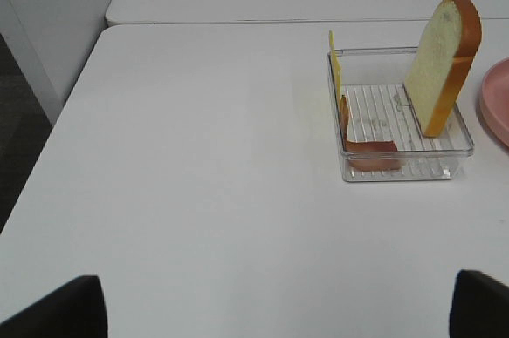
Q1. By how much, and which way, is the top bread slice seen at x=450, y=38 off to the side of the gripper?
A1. 184 mm right.

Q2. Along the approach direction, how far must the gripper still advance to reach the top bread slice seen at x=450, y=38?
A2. 371 mm.

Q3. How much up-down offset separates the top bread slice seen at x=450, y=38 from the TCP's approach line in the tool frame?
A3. 59 mm up.

